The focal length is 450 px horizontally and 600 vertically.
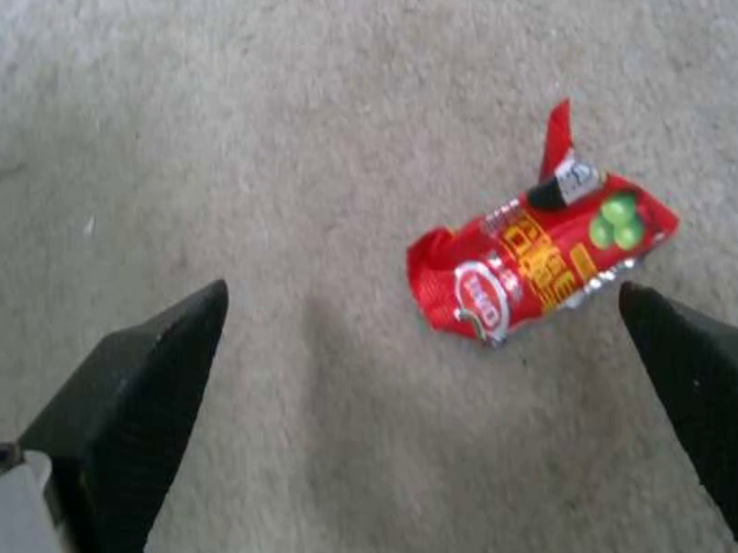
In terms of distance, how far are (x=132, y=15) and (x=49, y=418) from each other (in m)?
0.158

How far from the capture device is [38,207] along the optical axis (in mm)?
170

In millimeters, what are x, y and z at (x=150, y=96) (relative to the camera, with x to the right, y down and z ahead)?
(-86, -53, 178)

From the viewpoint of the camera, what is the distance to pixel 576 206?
12.8cm

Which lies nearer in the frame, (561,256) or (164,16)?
(561,256)

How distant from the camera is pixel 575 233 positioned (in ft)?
0.416

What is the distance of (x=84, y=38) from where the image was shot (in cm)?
18.9

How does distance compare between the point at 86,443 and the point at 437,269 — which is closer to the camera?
the point at 86,443

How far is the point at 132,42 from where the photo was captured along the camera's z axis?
186 mm

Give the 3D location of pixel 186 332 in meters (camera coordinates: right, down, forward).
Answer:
(-0.040, 0.009, 0.100)

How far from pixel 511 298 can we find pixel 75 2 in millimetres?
201

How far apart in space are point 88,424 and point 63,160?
135 millimetres

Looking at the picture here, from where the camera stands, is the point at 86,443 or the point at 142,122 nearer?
the point at 86,443

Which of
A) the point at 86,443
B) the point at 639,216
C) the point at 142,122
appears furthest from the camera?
the point at 142,122

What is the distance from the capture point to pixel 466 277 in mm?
130

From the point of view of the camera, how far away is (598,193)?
128 millimetres

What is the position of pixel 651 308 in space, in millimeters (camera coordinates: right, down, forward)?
(68, 6, 104)

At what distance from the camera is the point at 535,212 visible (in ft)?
0.428

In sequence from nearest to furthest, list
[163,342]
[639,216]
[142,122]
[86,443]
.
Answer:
[86,443] < [163,342] < [639,216] < [142,122]

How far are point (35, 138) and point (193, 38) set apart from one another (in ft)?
0.222

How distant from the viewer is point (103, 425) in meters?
0.073

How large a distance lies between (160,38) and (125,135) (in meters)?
0.035
